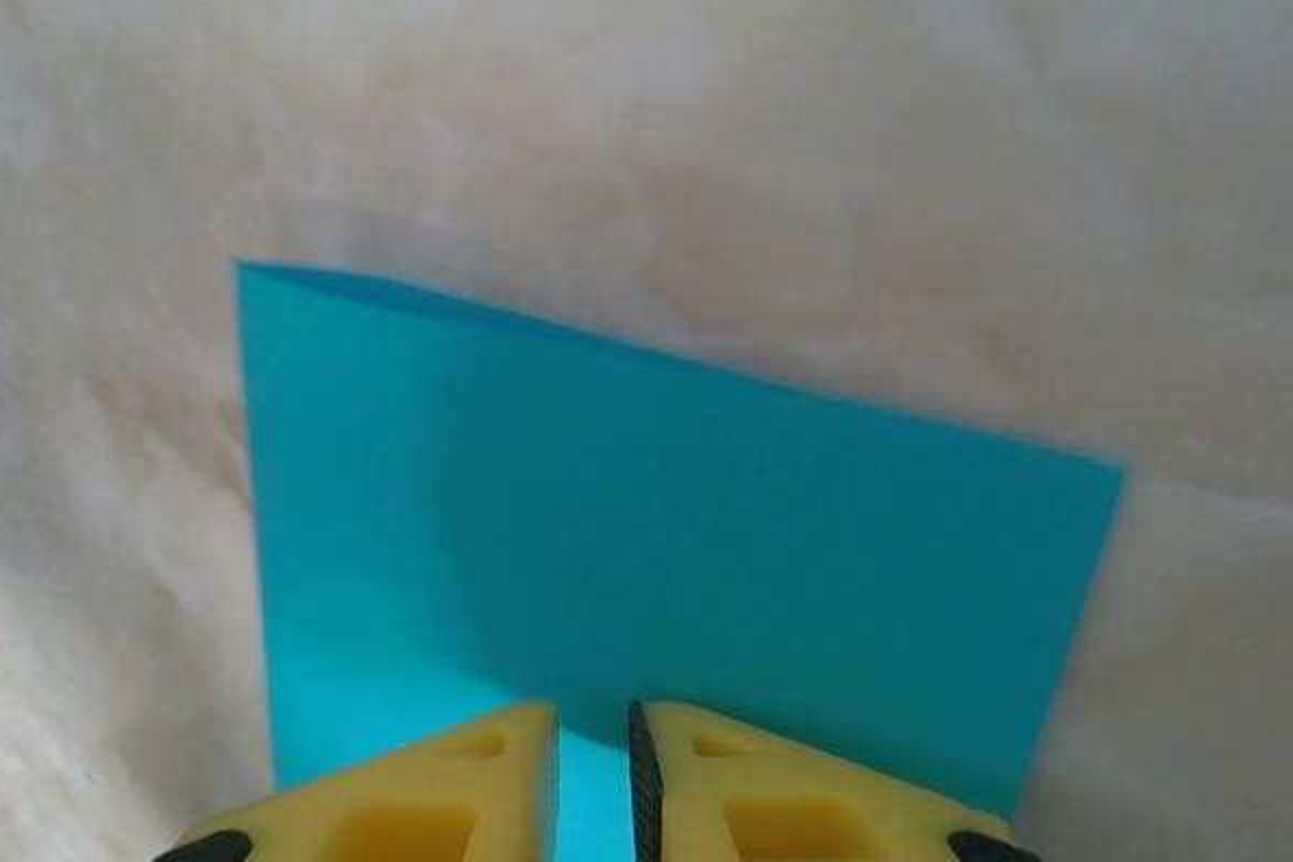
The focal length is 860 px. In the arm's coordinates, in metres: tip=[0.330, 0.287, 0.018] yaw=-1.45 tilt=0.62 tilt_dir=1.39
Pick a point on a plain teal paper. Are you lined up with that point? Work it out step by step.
Plain teal paper: pixel (516, 508)
Spot straight below the gripper: (613, 731)
Error right in the image ≈ -0.012 m
Error up in the image ≈ 0.025 m
Image right, in the arm's axes = (cos(yaw), sin(yaw)) = (cos(-1.45), sin(-1.45)) = (0.121, -0.993)
Image up, in the arm's axes = (-sin(yaw), cos(yaw)) = (0.993, 0.121)
Move = error right × image right + error up × image up = -0.012 × (0.121, -0.993) + 0.025 × (0.993, 0.121) = (0.023, 0.015) m
Target = tip + move = (0.330, 0.287) + (0.023, 0.015) = (0.353, 0.302) m
Length of the move = √(0.023² + 0.015²) = 0.027 m
Lined up (within 0.02 m)? 0.027 ≥ 0.02, so no
